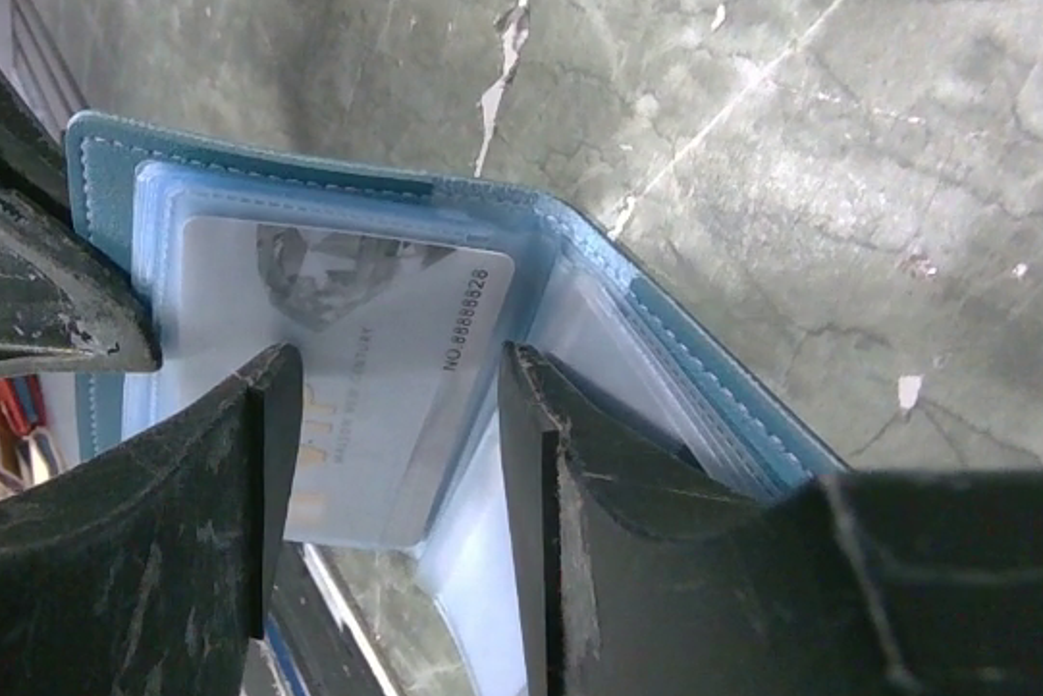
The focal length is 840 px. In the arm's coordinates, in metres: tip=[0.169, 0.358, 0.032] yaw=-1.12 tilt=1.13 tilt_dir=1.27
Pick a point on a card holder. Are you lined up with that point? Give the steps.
Card holder: at (588, 311)
Where the gripper would land if it went straight down: (399, 359)
Offset right in the image ≈ 0.030 m
Offset up in the image ≈ 0.013 m
Image right, in the arm's axes = (cos(yaw), sin(yaw)) = (cos(-1.12), sin(-1.12)) = (0.436, -0.900)
Image up, in the arm's axes = (-sin(yaw), cos(yaw)) = (0.900, 0.436)
Move = offset right × image right + offset up × image up = 0.030 × (0.436, -0.900) + 0.013 × (0.900, 0.436) = (0.025, -0.021) m
Target = tip + move = (0.169, 0.358) + (0.025, -0.021) = (0.194, 0.337) m
Length of the move = √(0.025² + (-0.021)²) = 0.033 m
Lined up (within 0.02 m)? 0.033 ≥ 0.02, so no
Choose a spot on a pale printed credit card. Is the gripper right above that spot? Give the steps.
Pale printed credit card: at (384, 305)
Where the gripper would land if it went straight down: (399, 359)
Offset right in the image ≈ 0.003 m
Offset up in the image ≈ 0.012 m
Image right, in the arm's axes = (cos(yaw), sin(yaw)) = (cos(-1.12), sin(-1.12)) = (0.436, -0.900)
Image up, in the arm's axes = (-sin(yaw), cos(yaw)) = (0.900, 0.436)
Move = offset right × image right + offset up × image up = 0.003 × (0.436, -0.900) + 0.012 × (0.900, 0.436) = (0.012, 0.003) m
Target = tip + move = (0.169, 0.358) + (0.012, 0.003) = (0.181, 0.361) m
Length of the move = √(0.012² + 0.003²) = 0.012 m
Lined up (within 0.02 m)? 0.012 < 0.02, so yes
